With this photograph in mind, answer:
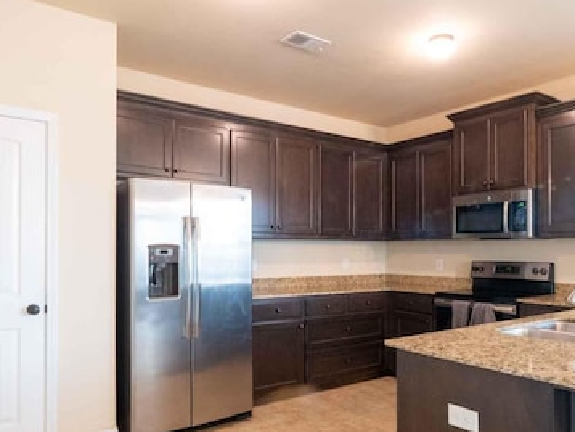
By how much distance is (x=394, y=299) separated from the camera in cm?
494

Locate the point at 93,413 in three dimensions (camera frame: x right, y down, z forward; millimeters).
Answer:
(-1236, 1270, 3049)

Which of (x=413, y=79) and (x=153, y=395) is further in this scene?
(x=413, y=79)

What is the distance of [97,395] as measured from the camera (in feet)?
10.1

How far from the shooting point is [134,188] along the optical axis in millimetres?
3258

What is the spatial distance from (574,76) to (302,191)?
2483 mm

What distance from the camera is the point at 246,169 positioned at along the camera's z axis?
4.28 m

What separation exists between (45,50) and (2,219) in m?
1.06

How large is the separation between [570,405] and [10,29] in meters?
3.37

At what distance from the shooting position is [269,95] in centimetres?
469

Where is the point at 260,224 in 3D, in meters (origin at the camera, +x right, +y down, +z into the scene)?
(-0.23, 0.08, 4.33)

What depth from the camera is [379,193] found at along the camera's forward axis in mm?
5211

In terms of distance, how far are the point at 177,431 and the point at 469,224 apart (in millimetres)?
2960

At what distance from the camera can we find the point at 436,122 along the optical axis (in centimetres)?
524

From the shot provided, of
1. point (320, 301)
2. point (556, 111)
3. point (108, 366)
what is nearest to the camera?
point (108, 366)

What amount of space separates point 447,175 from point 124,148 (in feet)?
9.57

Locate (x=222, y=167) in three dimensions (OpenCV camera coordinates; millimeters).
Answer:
(-543, -392, 4148)

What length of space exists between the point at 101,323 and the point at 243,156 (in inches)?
73.0

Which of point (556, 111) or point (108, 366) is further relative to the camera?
point (556, 111)

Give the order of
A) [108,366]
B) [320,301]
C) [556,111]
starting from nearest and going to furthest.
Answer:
[108,366]
[556,111]
[320,301]

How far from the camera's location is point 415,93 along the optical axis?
15.0 ft

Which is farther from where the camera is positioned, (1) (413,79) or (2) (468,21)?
(1) (413,79)

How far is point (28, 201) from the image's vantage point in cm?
294
